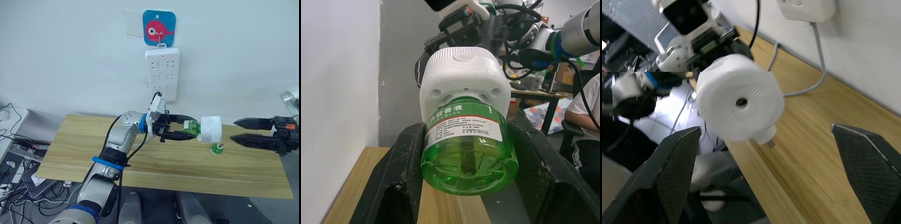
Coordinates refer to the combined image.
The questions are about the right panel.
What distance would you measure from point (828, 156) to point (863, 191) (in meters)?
0.28

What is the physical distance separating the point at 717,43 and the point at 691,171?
0.604 feet

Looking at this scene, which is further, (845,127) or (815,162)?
(815,162)

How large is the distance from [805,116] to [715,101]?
0.30m

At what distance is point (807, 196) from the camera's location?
1.042 feet

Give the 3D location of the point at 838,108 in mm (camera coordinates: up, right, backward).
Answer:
(5, 175, -364)

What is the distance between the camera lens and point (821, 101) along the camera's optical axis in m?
0.39

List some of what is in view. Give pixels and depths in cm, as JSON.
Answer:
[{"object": "heater", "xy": [738, 98], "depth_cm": 12.6}]

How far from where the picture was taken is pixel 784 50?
553 millimetres

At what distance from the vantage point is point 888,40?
0.739 feet

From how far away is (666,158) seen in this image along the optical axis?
0.216ft

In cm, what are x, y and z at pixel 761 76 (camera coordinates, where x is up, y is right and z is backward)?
(2.3, 0.6, -12.1)

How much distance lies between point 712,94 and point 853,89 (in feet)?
1.12

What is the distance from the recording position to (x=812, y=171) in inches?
13.13

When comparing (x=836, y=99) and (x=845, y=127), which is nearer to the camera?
(x=845, y=127)

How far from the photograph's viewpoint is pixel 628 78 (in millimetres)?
330

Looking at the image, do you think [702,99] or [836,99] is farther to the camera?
[836,99]

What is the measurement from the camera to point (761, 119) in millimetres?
135
